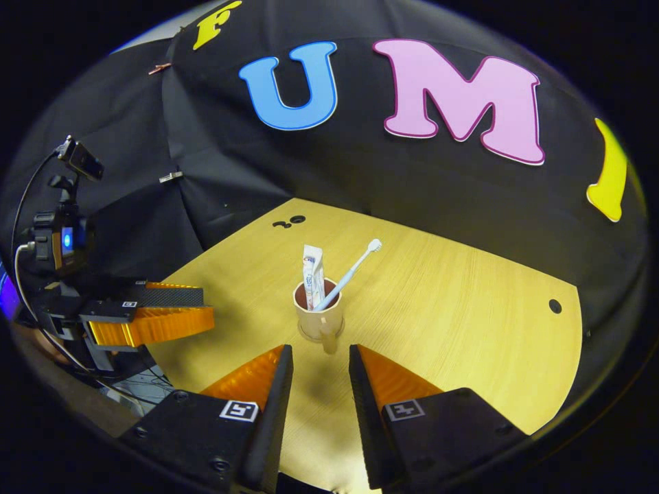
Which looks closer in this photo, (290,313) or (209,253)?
(290,313)

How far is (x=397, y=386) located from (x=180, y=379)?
1.488 feet

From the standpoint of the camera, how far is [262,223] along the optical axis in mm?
752

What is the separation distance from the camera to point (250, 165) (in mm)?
781

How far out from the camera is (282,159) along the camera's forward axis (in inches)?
26.89

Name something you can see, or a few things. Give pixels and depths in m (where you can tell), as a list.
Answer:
- toothbrush (348, 272)
- toothpaste (313, 276): 0.335 m

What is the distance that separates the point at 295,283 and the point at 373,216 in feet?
1.171

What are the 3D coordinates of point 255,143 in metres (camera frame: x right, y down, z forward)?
(-0.254, -0.417, 0.674)

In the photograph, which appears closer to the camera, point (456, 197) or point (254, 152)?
point (456, 197)

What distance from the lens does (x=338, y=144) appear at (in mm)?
534

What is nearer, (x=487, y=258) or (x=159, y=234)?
(x=487, y=258)

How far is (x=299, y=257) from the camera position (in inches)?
22.64

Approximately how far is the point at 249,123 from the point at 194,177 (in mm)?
400

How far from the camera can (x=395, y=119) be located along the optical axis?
0.394 meters

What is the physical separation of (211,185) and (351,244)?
27.07 inches

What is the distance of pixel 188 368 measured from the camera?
1.038 ft

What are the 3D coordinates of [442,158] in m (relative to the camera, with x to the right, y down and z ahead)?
(0.253, -0.226, 0.412)

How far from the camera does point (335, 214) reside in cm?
74.0
